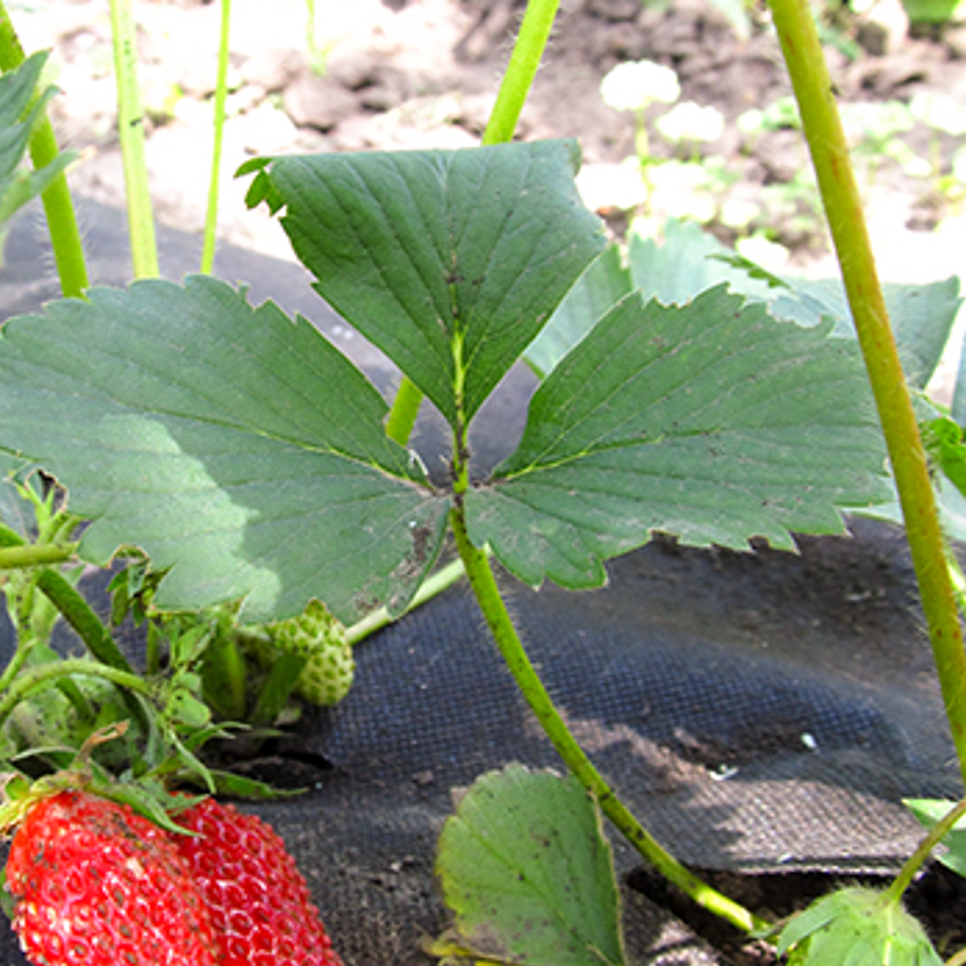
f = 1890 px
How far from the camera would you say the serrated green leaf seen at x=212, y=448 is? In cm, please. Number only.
24
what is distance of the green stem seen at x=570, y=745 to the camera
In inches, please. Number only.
10
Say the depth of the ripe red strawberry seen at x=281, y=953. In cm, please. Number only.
25
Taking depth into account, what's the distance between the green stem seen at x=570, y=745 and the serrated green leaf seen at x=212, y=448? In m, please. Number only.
0.07
